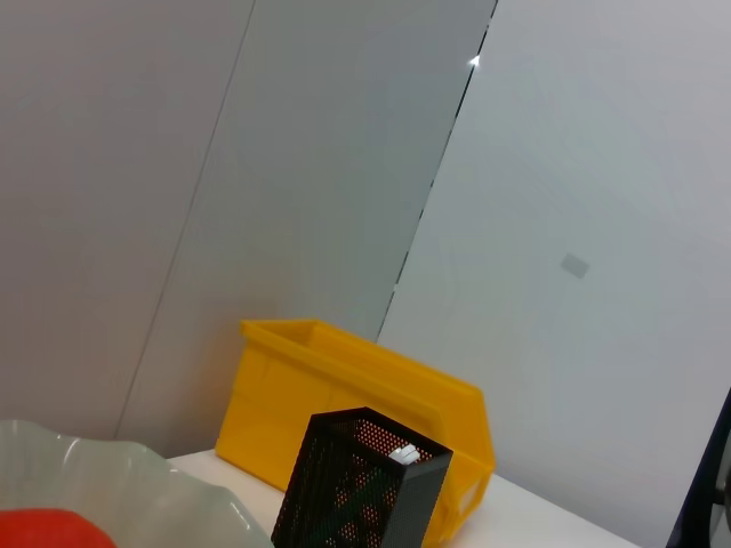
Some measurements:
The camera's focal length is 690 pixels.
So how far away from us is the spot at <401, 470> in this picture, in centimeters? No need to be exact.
The distance between the lens and the spot at <401, 470> is 40 centimeters.

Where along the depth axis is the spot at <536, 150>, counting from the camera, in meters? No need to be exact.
From the lens, the spot at <536, 150> is about 0.84 meters away.

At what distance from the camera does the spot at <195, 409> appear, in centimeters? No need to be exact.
In camera coordinates, the spot at <195, 409> has a depth of 63 centimeters.

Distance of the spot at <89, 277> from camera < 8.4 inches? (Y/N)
N

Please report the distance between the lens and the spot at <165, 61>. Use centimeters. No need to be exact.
The distance from the camera to the spot at <165, 61> is 48 centimeters.

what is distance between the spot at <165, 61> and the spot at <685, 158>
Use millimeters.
distance from the spot at <165, 61> to the spot at <685, 158> is roughly 586 millimeters

